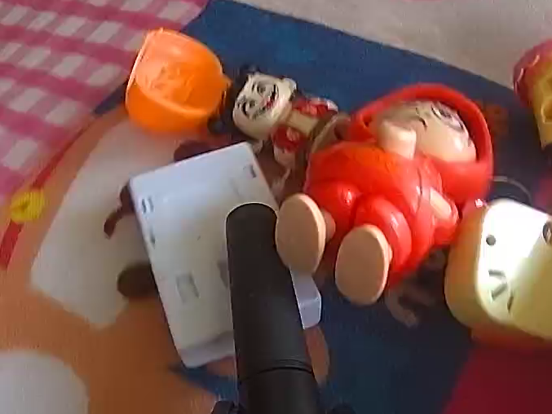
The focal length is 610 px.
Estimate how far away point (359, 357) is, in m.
0.20
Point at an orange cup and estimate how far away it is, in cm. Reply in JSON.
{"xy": [175, 78], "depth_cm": 24.6}
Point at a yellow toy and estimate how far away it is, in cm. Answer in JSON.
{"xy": [534, 278], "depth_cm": 17.7}
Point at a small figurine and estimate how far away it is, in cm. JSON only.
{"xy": [273, 107], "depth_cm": 22.6}
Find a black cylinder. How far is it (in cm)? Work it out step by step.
Location: (269, 310)
Edge pixels: (233, 329), (302, 325)
Size in the image = sqrt((302 - 233)^2 + (329 - 325)^2) = 69 px
Real size: about 1.8 cm
Distance = focal length * real size / size in the image = 610 * 1.8 / 69 = 15.9 cm
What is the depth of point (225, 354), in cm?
19.1
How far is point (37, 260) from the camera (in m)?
0.23
